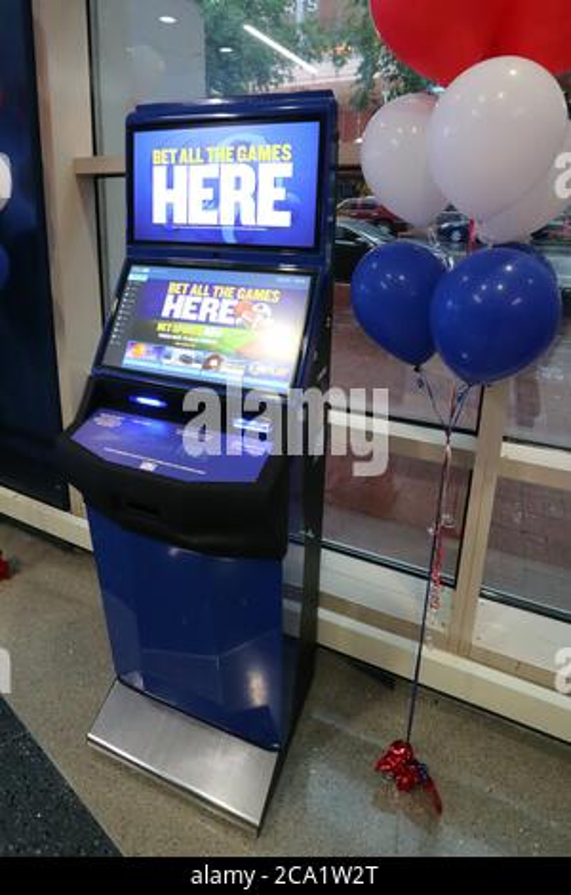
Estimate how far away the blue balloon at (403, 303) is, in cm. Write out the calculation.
Edge pixels: (408, 240), (409, 365)
True span ≈ 27.7 cm
Span in pixels = √((409 − 408)² + (365 − 240)²) = 125 px
Focal length ≈ 600 px
Distance from the camera = focal length × true span ÷ span in pixels = 600 × 27.7 ÷ 125 = 133.0 cm
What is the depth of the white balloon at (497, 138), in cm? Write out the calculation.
Edge pixels: (495, 57), (495, 215)
True span ≈ 27.1 cm
Span in pixels = 215 − 57 = 158 px
Distance from the camera = focal length × true span ÷ span in pixels = 600 × 27.1 ÷ 158 = 102.9 cm
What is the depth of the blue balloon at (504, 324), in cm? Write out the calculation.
Edge pixels: (496, 246), (495, 381)
True span ≈ 25.5 cm
Span in pixels = √((496 − 495)² + (381 − 246)²) = 135 px
Distance from the camera = focal length × true span ÷ span in pixels = 600 × 25.5 ÷ 135 = 113.3 cm
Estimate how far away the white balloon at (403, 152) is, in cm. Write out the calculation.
Edge pixels: (408, 94), (422, 228)
True span ≈ 28.9 cm
Span in pixels = √((422 − 408)² + (228 − 94)²) = 135 px
Distance from the camera = focal length × true span ÷ span in pixels = 600 × 28.9 ÷ 135 = 128.4 cm
